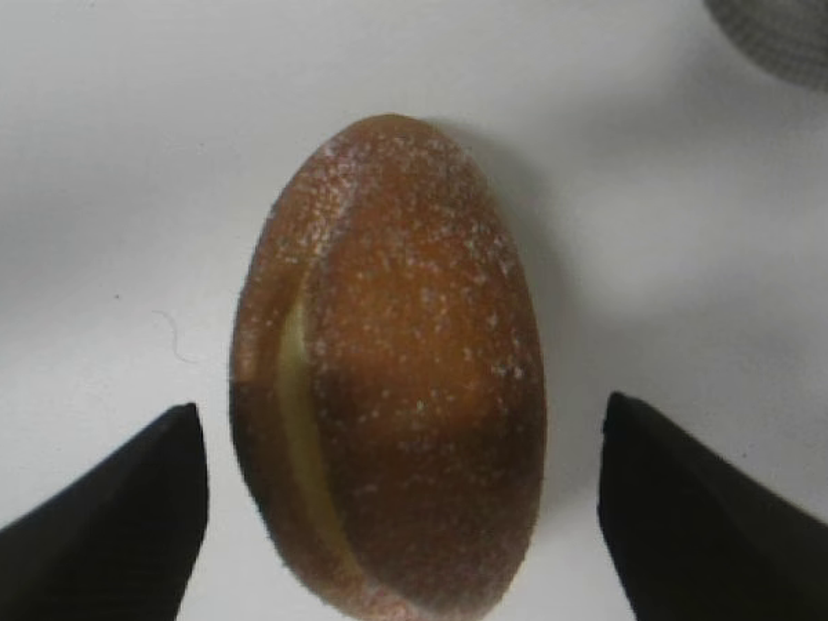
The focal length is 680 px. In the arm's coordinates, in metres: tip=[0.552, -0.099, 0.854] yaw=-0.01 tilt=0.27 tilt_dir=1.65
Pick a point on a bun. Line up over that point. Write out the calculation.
Bun: at (393, 374)
Going straight down, the gripper lands at: (402, 448)
Offset right in the image ≈ -0.001 m
Offset up in the image ≈ 0.015 m
Image right, in the arm's axes = (cos(yaw), sin(yaw)) = (cos(-0.01), sin(-0.01)) = (1.000, -0.010)
Image up, in the arm's axes = (-sin(yaw), cos(yaw)) = (0.010, 1.000)
Move = offset right × image right + offset up × image up = -0.001 × (1.000, -0.010) + 0.015 × (0.010, 1.000) = (-0.001, 0.015) m
New position = tip + move = (0.552, -0.099) + (-0.001, 0.015) = (0.551, -0.084) m
Length of the move = √((-0.001)² + 0.015²) = 0.015 m
Lined up already (within 0.02 m)? 0.015 < 0.02, so yes
